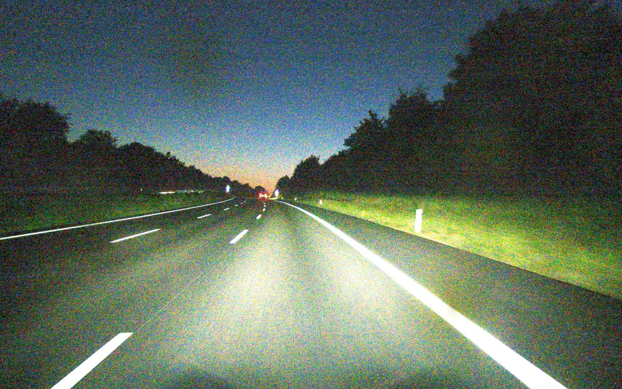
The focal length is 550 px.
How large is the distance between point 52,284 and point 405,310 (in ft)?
19.6

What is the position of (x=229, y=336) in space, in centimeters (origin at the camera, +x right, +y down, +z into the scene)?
(-88, 147, 596)

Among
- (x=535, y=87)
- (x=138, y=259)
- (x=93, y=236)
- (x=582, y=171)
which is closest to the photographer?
(x=138, y=259)

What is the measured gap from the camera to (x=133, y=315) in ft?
22.6

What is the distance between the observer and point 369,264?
12437 millimetres

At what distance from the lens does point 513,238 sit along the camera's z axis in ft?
57.2

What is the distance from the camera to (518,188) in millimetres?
23372

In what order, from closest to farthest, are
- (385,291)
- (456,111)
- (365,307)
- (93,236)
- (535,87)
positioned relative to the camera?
(365,307)
(385,291)
(93,236)
(535,87)
(456,111)

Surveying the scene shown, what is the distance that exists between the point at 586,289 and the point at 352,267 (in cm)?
463

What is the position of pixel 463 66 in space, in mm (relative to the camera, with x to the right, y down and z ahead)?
(8502, -6808, 30688)

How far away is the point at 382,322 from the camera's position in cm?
669

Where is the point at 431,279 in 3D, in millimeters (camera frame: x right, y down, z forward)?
(2215, 1495, 10139)

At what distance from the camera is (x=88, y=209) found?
102ft

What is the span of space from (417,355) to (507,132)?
72.1 feet

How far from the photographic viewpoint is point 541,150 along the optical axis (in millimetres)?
21487

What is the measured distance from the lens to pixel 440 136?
122 feet

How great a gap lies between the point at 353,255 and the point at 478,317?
283 inches

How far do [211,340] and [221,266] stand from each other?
5.86 metres

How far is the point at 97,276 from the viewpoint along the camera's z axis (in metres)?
10.2

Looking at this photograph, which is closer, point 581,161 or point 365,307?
point 365,307

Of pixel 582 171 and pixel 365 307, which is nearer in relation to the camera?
pixel 365 307

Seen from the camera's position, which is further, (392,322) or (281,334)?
(392,322)

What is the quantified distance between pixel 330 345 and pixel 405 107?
4789 centimetres
